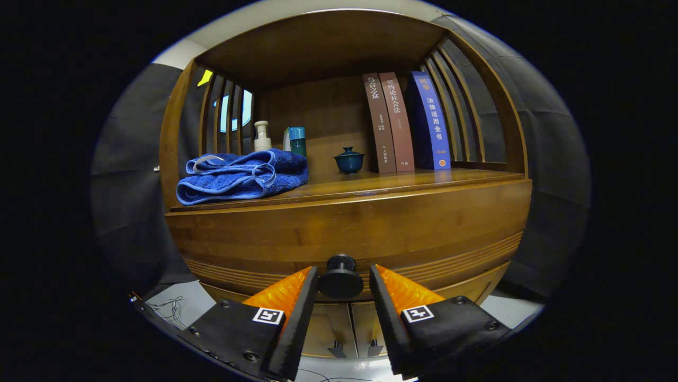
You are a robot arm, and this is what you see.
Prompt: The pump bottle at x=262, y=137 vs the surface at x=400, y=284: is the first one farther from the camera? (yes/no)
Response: Yes

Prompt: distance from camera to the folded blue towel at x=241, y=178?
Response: 0.18 m or so.

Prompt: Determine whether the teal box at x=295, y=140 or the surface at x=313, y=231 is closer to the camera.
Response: The surface at x=313, y=231 is the nearer one.

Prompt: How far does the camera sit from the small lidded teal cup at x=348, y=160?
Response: Roughly 0.38 m from the viewpoint.

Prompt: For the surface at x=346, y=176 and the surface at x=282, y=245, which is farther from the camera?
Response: That would be the surface at x=346, y=176.

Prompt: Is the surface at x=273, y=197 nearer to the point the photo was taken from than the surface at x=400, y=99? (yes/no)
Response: Yes

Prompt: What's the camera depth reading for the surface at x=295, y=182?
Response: That's 0.24 m.

